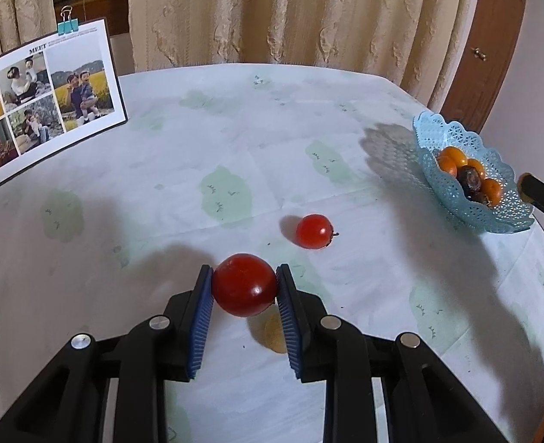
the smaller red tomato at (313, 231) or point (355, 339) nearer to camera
point (355, 339)
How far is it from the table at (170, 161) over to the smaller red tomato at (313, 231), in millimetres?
about 156 mm
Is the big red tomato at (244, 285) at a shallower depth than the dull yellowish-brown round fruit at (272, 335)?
yes
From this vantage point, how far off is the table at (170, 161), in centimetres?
about 24.7 cm
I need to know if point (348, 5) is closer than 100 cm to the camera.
yes
